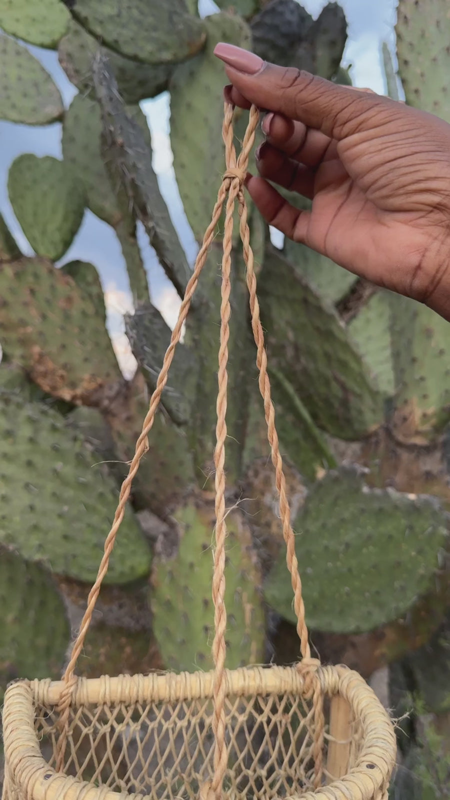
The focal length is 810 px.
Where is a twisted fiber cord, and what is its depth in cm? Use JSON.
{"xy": [286, 510], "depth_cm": 45.9}
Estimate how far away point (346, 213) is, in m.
0.552
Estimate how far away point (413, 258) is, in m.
0.499
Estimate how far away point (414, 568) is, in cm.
68.1
